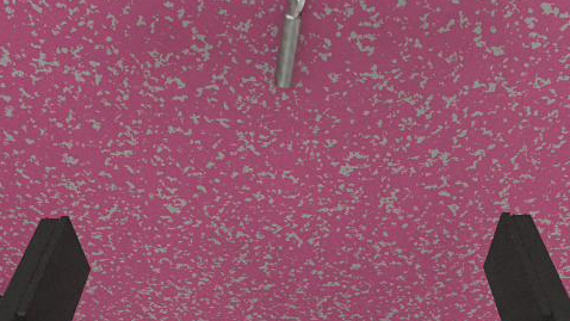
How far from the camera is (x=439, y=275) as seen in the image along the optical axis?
33.6cm

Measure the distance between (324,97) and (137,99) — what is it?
9.2cm

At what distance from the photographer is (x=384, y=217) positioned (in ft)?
1.004

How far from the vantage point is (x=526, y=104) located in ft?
0.830

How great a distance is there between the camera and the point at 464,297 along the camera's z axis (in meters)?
0.350

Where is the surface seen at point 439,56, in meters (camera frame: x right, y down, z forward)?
(0.070, -0.047, 0.239)

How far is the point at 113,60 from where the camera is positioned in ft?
0.813

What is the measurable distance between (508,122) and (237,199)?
0.488 ft

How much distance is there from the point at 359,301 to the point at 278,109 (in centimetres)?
16.3

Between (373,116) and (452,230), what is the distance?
3.79 inches

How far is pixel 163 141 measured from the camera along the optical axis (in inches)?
10.93

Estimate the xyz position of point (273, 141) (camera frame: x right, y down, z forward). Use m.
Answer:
(-0.006, -0.010, 0.274)

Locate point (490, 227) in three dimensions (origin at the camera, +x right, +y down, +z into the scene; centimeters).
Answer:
(11.9, 3.9, 30.7)

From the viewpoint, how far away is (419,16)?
22.7cm

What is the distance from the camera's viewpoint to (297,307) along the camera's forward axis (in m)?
0.365

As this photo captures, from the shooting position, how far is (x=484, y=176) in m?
0.283
